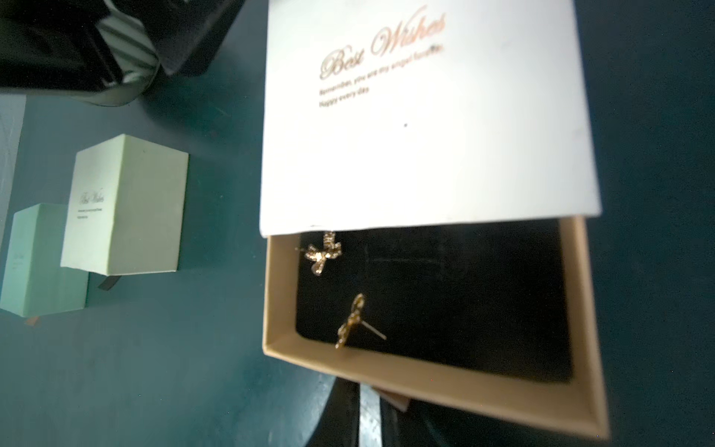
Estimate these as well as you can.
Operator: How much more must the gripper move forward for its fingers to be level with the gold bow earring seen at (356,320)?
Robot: 1.6 cm
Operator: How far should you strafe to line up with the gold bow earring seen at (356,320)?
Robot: 0.6 cm left
